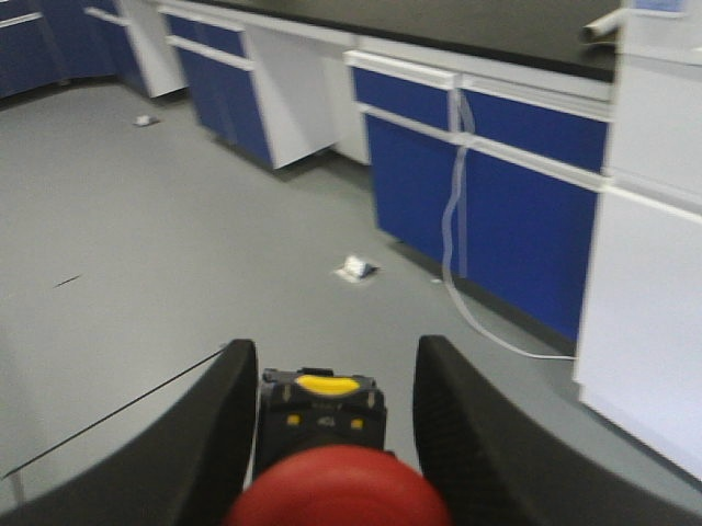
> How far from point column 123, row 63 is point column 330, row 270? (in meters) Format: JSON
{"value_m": 2.544}
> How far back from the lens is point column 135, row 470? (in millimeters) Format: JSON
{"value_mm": 70}
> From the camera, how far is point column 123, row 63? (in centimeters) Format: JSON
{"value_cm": 355.9}
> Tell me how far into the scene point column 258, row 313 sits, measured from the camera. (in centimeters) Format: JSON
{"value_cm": 169.6}
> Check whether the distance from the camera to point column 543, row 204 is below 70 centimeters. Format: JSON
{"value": false}
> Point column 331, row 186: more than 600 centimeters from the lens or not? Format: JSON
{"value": false}
